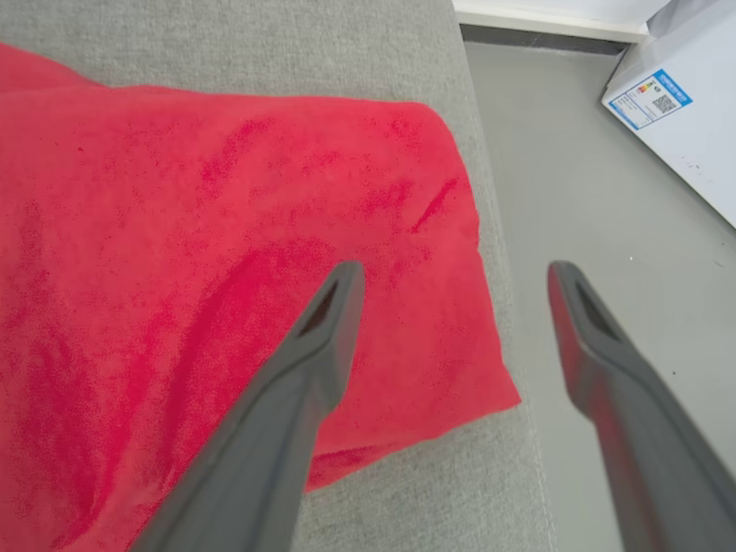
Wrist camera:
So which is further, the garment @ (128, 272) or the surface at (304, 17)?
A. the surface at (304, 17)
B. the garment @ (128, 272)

A

